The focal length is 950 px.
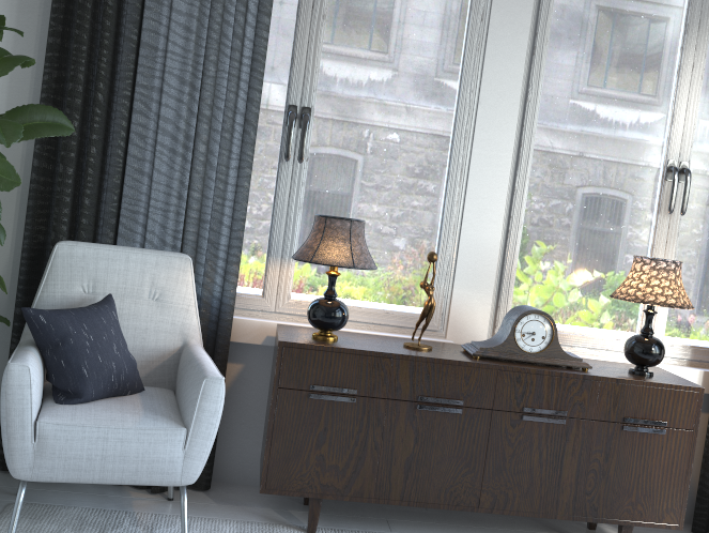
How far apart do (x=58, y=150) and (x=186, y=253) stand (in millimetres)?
549

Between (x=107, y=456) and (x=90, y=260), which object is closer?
(x=107, y=456)

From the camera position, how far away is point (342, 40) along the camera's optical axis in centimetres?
337

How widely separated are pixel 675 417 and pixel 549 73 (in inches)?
51.5

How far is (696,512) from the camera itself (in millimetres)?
3478

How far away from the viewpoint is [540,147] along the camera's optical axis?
3.47 m

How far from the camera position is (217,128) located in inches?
128

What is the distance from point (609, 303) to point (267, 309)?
4.19 feet

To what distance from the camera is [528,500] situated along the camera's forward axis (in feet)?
9.95

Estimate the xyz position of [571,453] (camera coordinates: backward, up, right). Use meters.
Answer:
(-3.04, -0.60, 0.70)

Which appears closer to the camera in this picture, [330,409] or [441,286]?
[330,409]

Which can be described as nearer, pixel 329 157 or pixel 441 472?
pixel 441 472

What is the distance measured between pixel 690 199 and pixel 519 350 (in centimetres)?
101

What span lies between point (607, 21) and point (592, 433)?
4.95 feet

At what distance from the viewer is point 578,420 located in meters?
3.03

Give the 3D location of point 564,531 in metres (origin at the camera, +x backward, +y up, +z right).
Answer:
(-3.35, -0.94, 0.75)

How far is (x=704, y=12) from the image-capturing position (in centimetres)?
346

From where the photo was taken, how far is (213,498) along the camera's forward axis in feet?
10.7

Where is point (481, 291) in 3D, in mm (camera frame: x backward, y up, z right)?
(-3471, -92, 469)

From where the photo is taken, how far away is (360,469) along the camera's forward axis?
2.97 m

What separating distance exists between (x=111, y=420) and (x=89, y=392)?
0.46 feet

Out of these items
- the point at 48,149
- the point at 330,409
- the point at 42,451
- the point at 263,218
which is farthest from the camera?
the point at 263,218

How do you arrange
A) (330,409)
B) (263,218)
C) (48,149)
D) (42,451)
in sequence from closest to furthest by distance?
(42,451) → (330,409) → (48,149) → (263,218)
